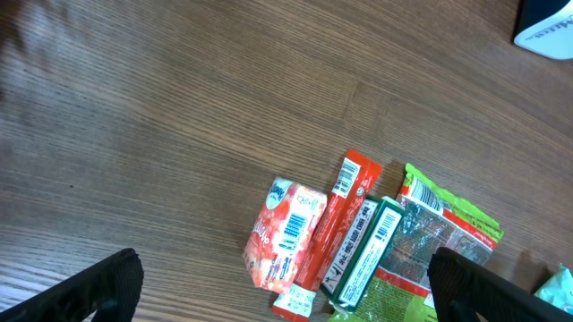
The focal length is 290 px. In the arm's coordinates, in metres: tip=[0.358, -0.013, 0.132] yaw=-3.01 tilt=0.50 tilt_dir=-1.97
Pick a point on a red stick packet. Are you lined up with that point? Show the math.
Red stick packet: at (361, 170)
Where the gripper would land: (238, 197)
Error right in the image ≈ 0.105 m
Error up in the image ≈ 0.021 m
Image right, in the arm's axes = (cos(yaw), sin(yaw)) = (cos(-3.01), sin(-3.01)) = (-0.991, -0.131)
Image up, in the arm's axes = (-sin(yaw), cos(yaw)) = (0.131, -0.991)
Move = error right × image right + error up × image up = 0.105 × (-0.991, -0.131) + 0.021 × (0.131, -0.991) = (-0.101, -0.035) m
Target = tip + move = (0.358, -0.013) + (-0.101, -0.035) = (0.257, -0.048) m
Distance to move = √((-0.101)² + (-0.035)²) = 0.107 m
Lined up (within 0.02 m)? 0.107 ≥ 0.02, so no
